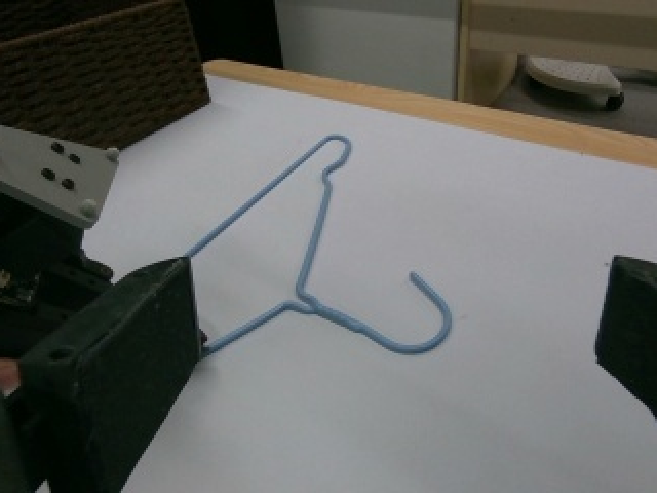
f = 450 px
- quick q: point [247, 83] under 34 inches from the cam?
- yes
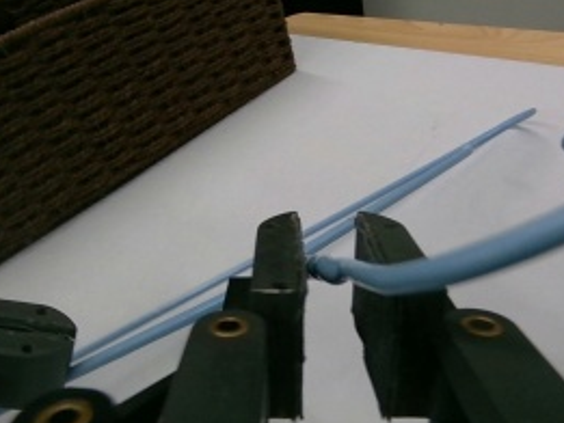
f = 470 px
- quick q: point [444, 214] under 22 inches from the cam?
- yes
